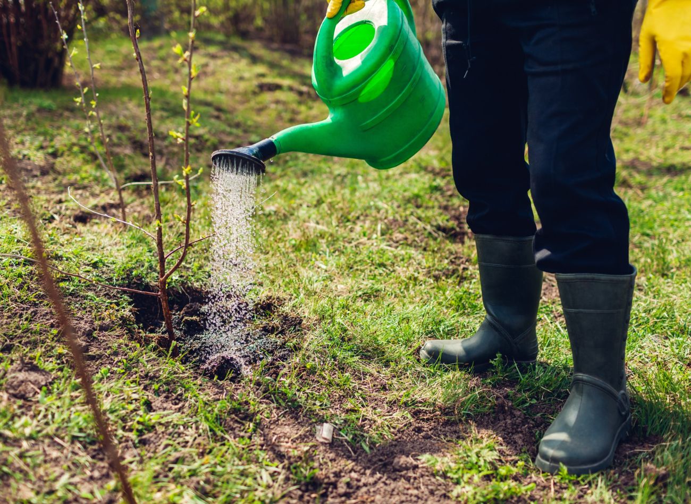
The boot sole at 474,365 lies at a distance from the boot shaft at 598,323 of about 0.39 metres.
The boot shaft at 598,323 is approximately 0.13 metres in width.
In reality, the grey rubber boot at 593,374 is 0.10 metres wide.
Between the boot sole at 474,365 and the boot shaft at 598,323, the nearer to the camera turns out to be the boot shaft.
